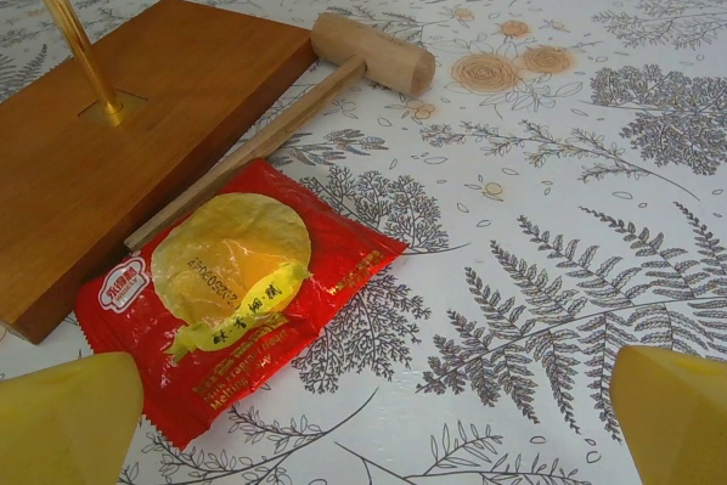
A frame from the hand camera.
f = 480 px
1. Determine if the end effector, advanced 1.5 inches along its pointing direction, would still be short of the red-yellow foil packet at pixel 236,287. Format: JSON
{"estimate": true}
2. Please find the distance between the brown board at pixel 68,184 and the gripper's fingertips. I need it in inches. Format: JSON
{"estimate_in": 7}
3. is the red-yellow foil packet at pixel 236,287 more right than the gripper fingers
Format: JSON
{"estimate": false}
